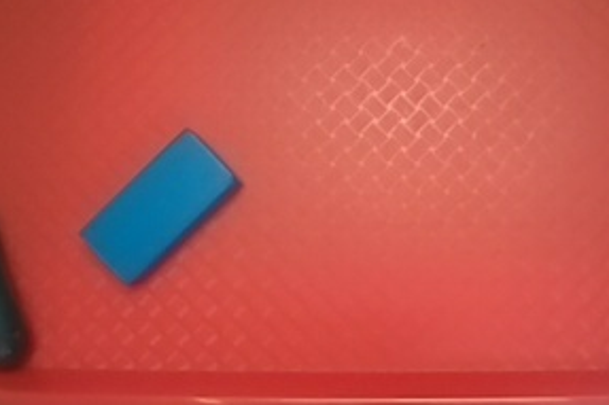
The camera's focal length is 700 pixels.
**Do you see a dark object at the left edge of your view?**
Yes, part of a dark object shows at the lower left edge.

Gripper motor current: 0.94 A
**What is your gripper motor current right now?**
0.94 A

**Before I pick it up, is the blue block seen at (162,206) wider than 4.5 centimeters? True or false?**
false

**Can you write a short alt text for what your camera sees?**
A blue rectangular block lies on a red, textured surface, with a dark object partly visible at the left edge.

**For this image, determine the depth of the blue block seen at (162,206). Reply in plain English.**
It's roughly 30.1 centimeters from the lens.

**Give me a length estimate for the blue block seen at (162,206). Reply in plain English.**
6.8 centimeters end to end.

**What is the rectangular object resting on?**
The blue rectangular object is resting on a red surface with a woven-looking texture.

